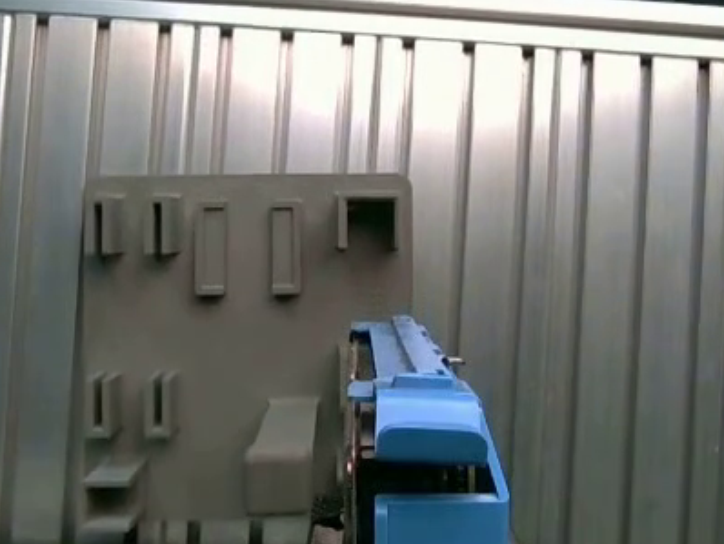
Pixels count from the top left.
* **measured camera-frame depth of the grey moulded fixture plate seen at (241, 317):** 45.7 centimeters.
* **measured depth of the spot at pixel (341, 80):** 45.9 centimeters.
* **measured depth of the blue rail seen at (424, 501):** 11.1 centimeters.
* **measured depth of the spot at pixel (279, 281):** 44.7 centimeters.
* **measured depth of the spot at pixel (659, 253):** 47.0 centimeters.
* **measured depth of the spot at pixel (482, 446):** 11.2 centimeters.
